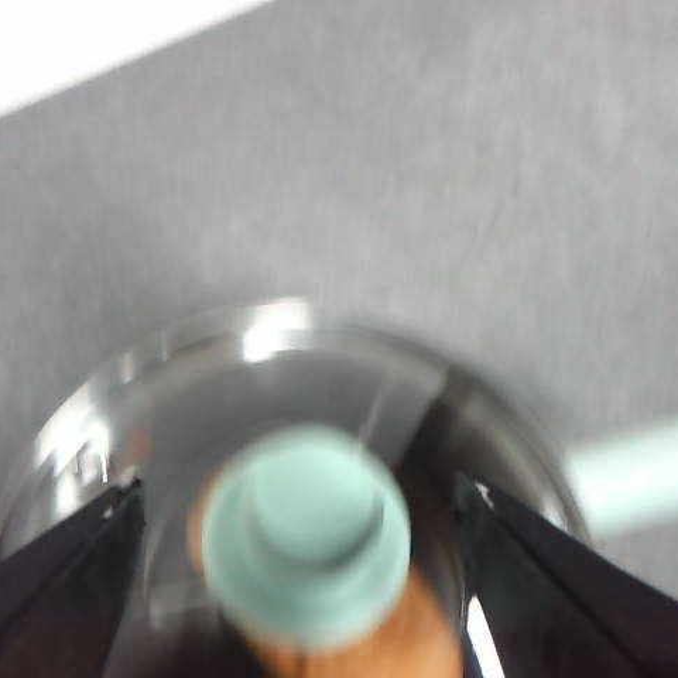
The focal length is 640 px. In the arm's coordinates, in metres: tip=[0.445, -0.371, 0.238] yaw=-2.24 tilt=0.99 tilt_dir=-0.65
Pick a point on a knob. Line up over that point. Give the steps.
Knob: pixel (305, 534)
Going straight down, the gripper lands at: (307, 517)
Offset right in the image ≈ 0.000 m
Offset up in the image ≈ -0.003 m
Image right, in the arm's axes = (cos(yaw), sin(yaw)) = (cos(-2.24), sin(-2.24)) = (-0.620, -0.784)
Image up, in the arm's axes = (-sin(yaw), cos(yaw)) = (0.784, -0.620)
Move = offset right · image right + offset up · image up = 0.000 · (-0.620, -0.784) + (-0.003) · (0.784, -0.620) = (-0.002, 0.002) m
Target = tip + move = (0.445, -0.371) + (-0.002, 0.002) = (0.443, -0.369) m
Distance to move = √((-0.002)² + 0.002²) = 0.003 m
Lined up to begin with (within 0.02 m)? 0.003 < 0.02, so yes
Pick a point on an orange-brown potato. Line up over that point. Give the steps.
Orange-brown potato: pixel (383, 640)
Going straight down, the gripper lands at: (307, 517)
Offset right in the image ≈ 0.019 m
Offset up in the image ≈ -0.012 m
Image right, in the arm's axes = (cos(yaw), sin(yaw)) = (cos(-2.24), sin(-2.24)) = (-0.620, -0.784)
Image up, in the arm's axes = (-sin(yaw), cos(yaw)) = (0.784, -0.620)
Move = offset right · image right + offset up · image up = 0.019 · (-0.620, -0.784) + (-0.012) · (0.784, -0.620) = (-0.021, -0.007) m
Target = tip + move = (0.445, -0.371) + (-0.021, -0.007) = (0.424, -0.378) m
Distance to move = √((-0.021)² + (-0.007)²) = 0.022 m
Lined up to begin with (within 0.02 m)? 0.022 ≥ 0.02, so no
